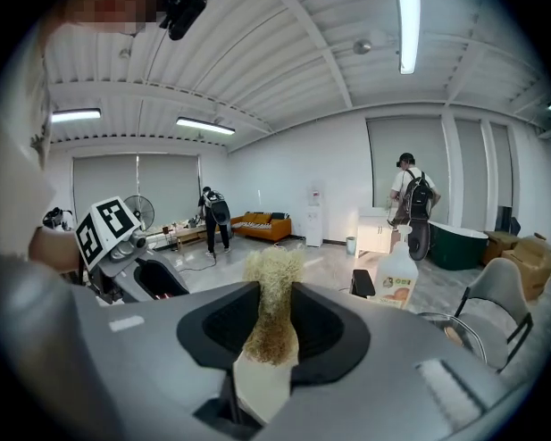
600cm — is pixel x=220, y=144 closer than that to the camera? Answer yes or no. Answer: yes
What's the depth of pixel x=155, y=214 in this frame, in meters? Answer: roughly 2.772m
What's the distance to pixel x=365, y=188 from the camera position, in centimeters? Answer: roughly 211.8cm
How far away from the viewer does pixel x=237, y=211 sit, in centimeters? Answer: roughly 419.7cm
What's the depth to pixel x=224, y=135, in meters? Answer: roughly 3.052m
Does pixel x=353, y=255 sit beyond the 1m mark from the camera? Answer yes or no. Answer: yes
